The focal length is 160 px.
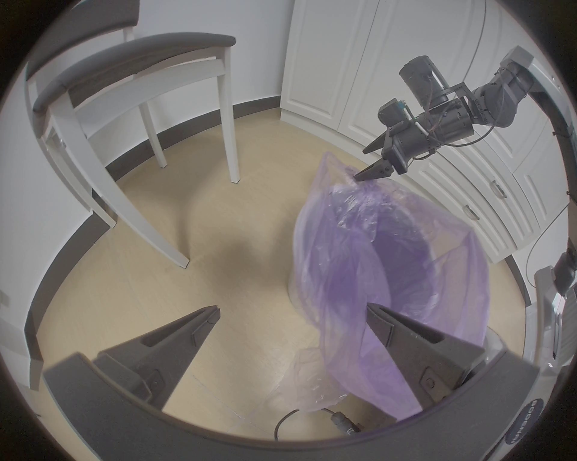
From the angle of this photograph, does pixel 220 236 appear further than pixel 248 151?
No

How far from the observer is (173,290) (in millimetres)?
325

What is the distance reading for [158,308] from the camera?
11.59 inches

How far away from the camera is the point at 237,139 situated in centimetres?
70.1

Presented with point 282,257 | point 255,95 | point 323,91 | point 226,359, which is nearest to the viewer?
point 226,359

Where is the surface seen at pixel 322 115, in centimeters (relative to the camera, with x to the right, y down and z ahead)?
(18.0, -60.9, 69.6)

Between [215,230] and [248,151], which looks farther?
[248,151]

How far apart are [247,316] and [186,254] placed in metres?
0.232

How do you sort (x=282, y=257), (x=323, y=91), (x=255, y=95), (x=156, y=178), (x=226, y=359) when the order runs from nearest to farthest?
(x=226, y=359) < (x=282, y=257) < (x=156, y=178) < (x=323, y=91) < (x=255, y=95)

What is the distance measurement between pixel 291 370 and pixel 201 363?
0.202 meters

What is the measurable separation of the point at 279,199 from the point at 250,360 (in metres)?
0.463

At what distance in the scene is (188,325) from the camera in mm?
62

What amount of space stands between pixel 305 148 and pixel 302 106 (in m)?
0.276

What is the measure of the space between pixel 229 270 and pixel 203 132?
0.797 metres

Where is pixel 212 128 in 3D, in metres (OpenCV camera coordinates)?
(-0.430, -0.587, 0.742)

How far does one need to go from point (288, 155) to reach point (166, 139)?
24.54 inches

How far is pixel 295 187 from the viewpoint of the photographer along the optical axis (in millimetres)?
563

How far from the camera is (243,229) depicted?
1.459ft

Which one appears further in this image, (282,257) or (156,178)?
(156,178)

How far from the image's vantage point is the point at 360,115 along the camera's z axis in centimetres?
58.3

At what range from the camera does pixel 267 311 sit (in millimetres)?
340

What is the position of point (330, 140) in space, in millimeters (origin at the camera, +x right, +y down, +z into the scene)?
(238, -511, 784)

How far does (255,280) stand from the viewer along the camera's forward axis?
376 mm
